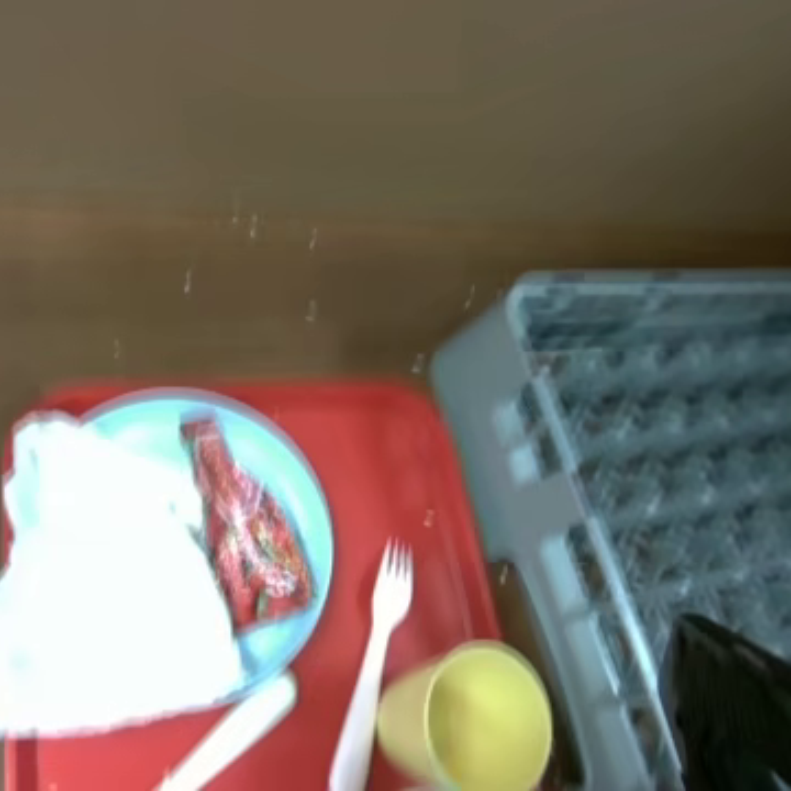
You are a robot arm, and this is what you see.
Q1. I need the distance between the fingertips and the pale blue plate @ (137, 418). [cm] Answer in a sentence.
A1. Measured at the fingertips, my distance to the pale blue plate is 36.9 cm.

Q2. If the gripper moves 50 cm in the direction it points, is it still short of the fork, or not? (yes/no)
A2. No.

